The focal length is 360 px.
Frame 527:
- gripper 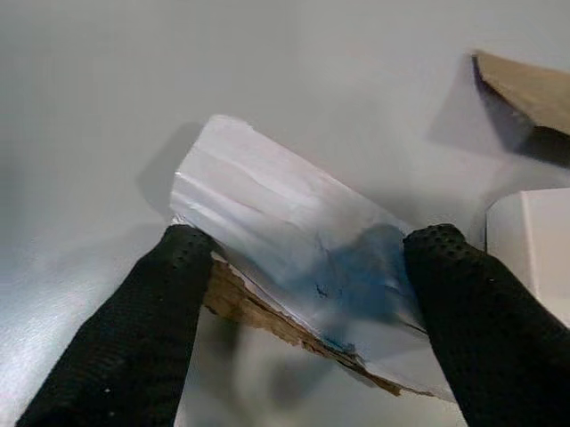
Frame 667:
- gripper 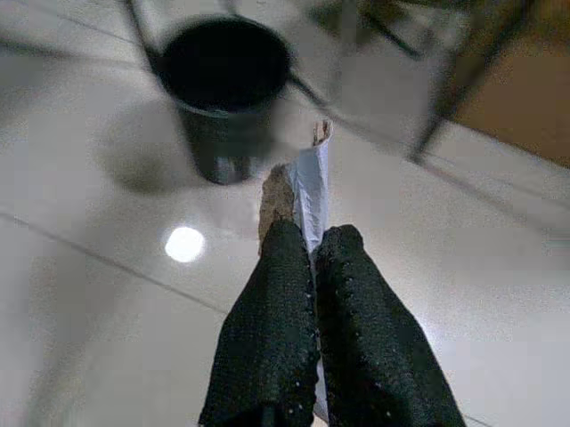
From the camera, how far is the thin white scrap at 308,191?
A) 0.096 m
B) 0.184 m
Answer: A
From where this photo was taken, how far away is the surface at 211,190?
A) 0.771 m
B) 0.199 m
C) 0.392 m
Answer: A
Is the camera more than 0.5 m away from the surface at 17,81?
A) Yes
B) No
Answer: A
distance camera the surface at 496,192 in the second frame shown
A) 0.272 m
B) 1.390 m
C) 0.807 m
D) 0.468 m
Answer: C
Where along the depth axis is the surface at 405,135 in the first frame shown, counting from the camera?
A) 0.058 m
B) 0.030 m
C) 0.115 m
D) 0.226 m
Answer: C
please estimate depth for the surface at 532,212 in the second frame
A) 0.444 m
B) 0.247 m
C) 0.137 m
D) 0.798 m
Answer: D
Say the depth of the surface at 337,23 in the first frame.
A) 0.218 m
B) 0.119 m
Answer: B
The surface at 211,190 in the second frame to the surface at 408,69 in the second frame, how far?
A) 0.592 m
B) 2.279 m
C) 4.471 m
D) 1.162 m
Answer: A
